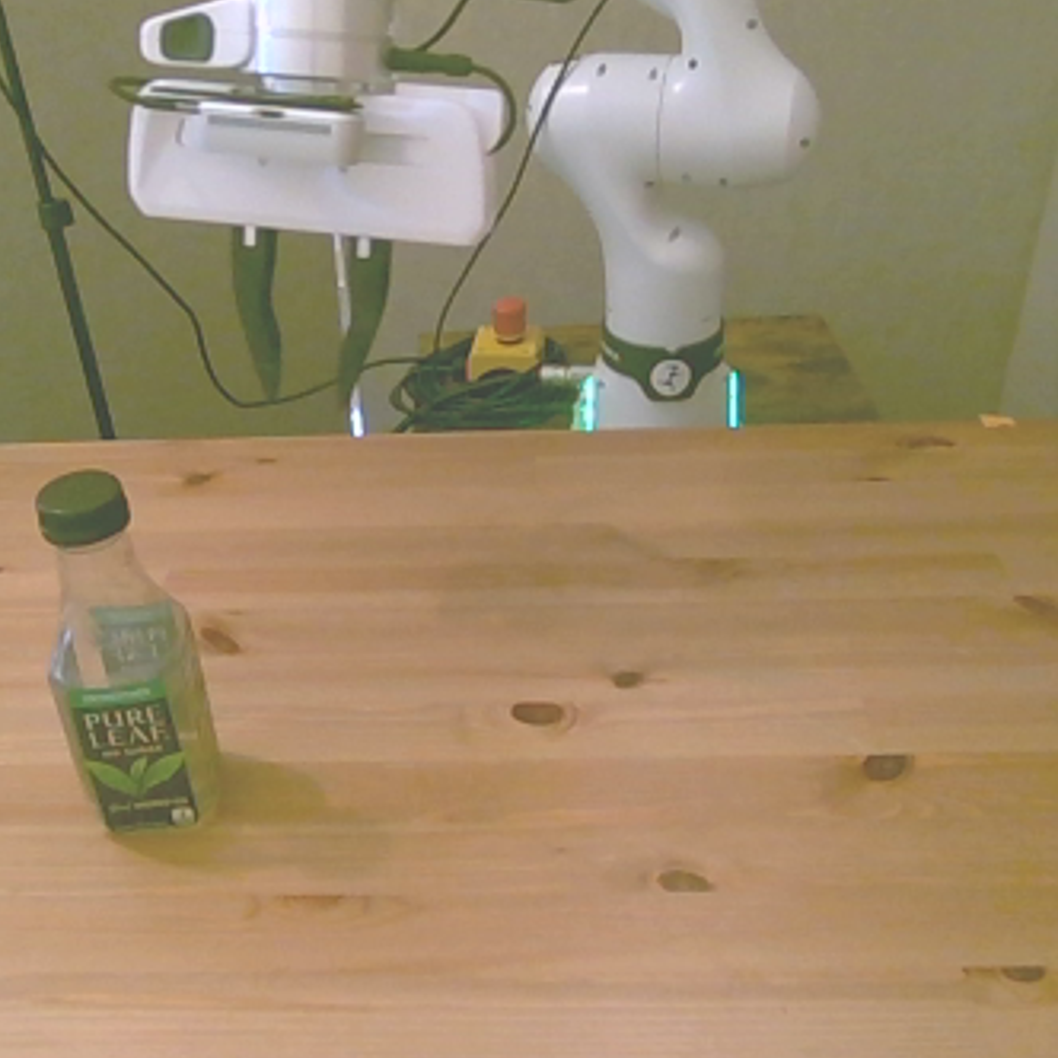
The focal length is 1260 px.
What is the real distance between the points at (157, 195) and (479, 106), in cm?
18.3
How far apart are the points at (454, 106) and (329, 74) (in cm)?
6.4
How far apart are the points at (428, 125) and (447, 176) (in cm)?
2.7
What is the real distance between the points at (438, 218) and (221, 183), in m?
0.12
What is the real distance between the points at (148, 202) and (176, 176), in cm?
2.3
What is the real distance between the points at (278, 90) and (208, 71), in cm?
4.3
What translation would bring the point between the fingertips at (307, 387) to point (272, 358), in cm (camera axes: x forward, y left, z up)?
0.4, 2.1, 1.7
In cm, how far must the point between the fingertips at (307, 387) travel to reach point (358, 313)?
5.9
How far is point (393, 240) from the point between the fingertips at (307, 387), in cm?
10.2
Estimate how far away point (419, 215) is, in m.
0.67
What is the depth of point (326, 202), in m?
0.67
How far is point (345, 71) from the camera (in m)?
0.63
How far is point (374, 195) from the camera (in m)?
0.67
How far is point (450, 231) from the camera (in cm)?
66.8
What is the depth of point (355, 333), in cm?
70.4
